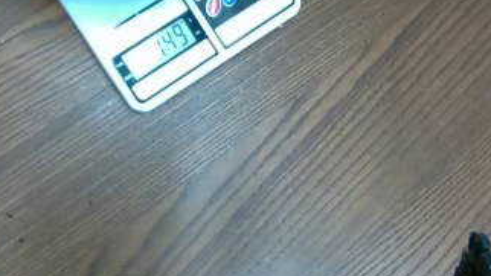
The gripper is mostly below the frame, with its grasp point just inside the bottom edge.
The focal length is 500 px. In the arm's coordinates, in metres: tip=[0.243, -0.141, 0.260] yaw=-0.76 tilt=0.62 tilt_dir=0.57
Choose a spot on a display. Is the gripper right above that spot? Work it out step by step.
Display: pixel (177, 44)
Where the gripper would land: (161, 194)
Offset right in the picture ≈ 0.008 m
Offset up in the picture ≈ 0.107 m
Picture right, in the arm's axes = (cos(yaw), sin(yaw)) = (cos(-0.76), sin(-0.76)) = (0.725, -0.689)
Picture up, in the arm's axes = (-sin(yaw), cos(yaw)) = (0.689, 0.725)
Move = offset right * picture right + offset up * picture up = 0.008 * (0.725, -0.689) + 0.107 * (0.689, 0.725) = (0.080, 0.072) m
Target = tip + move = (0.243, -0.141) + (0.080, 0.072) = (0.323, -0.069) m
Length of the move = sqrt(0.080^2 + 0.072^2) = 0.108 m
Lined up (within 0.02 m)? 0.108 >= 0.02, so no
